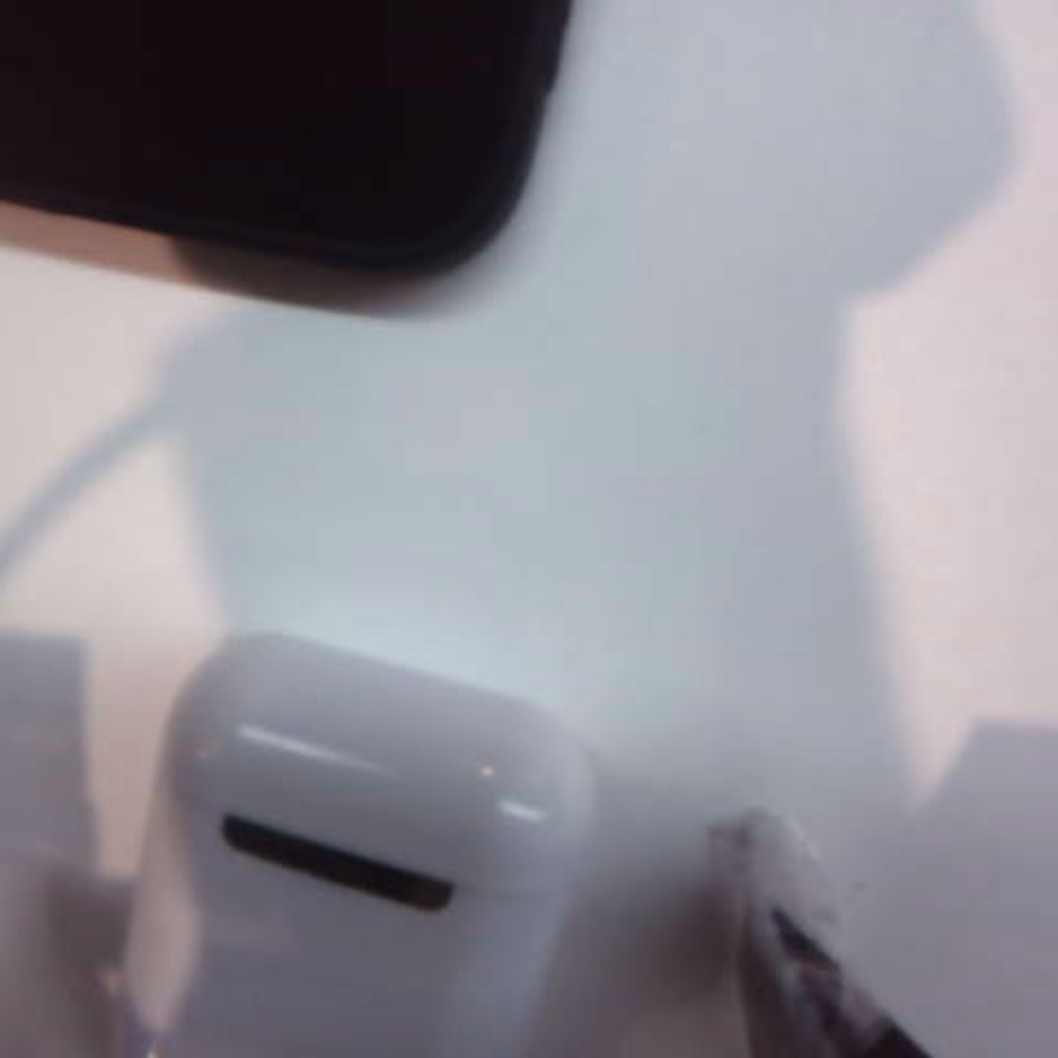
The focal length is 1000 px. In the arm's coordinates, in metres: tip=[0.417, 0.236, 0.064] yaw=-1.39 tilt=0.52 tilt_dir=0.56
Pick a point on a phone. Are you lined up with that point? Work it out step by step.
Phone: at (327, 131)
Spot straight below the gripper: (342, 915)
Error right in the picture: about -0.004 m
Error up in the picture: about 0.074 m
Picture right, in the arm's axes = (cos(yaw), sin(yaw)) = (cos(-1.39), sin(-1.39)) = (0.180, -0.984)
Picture up, in the arm's axes = (-sin(yaw), cos(yaw)) = (0.984, 0.180)
Move = error right * picture right + error up * picture up = -0.004 * (0.180, -0.984) + 0.074 * (0.984, 0.180) = (0.072, 0.017) m
Goal = tip + move = (0.417, 0.236) + (0.072, 0.017) = (0.489, 0.253) m
Distance to move = sqrt(0.072^2 + 0.017^2) = 0.074 m
Lined up (within 0.02 m)? 0.074 >= 0.02, so no
